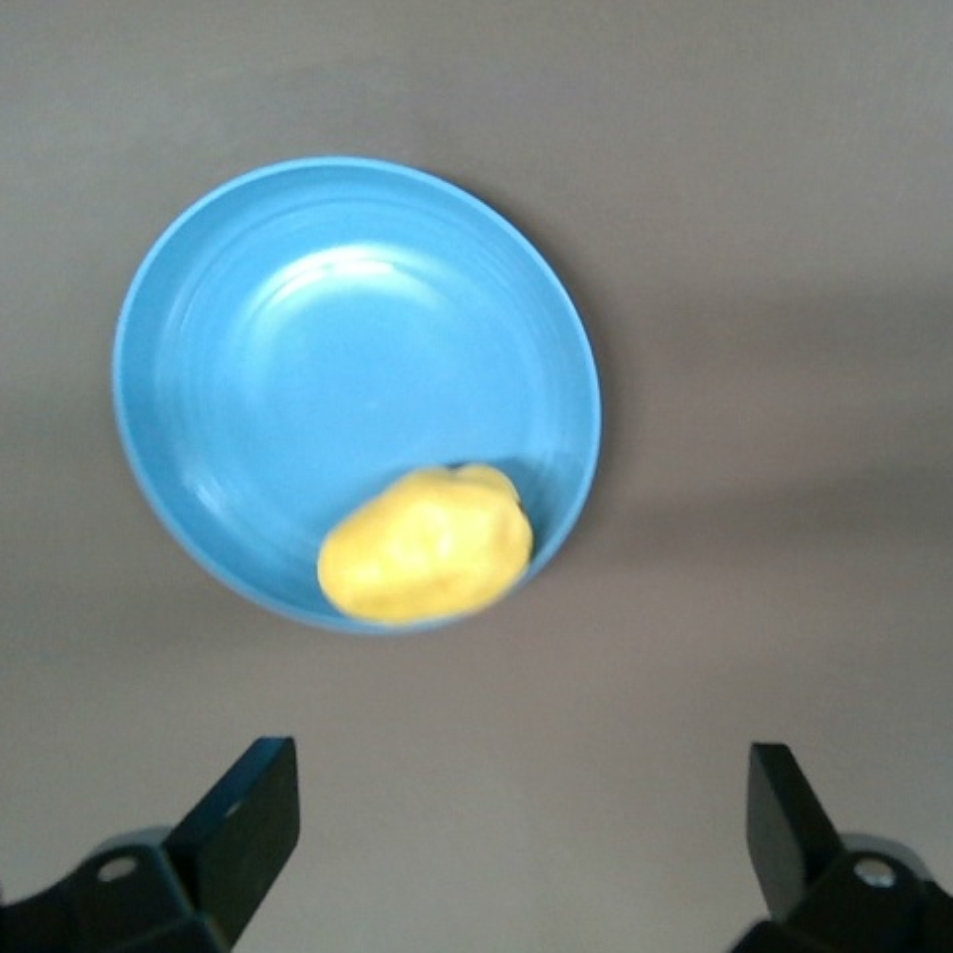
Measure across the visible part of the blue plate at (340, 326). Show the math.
Actual span: about 19.7 cm
Edges: (143, 489), (567, 294)
Span in the image = sqrt((567 - 143)^2 + (489 - 294)^2) = 467 px
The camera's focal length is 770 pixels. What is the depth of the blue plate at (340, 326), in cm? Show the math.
Distance = focal length * actual span / span in the image = 770 * 19.7 / 467 = 32.5 cm
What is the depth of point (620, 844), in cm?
41.0
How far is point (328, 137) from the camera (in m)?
0.303
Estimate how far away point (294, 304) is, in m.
0.320
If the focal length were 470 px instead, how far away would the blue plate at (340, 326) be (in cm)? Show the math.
Distance = focal length * actual span / span in the image = 470 * 19.7 / 467 = 19.8 cm
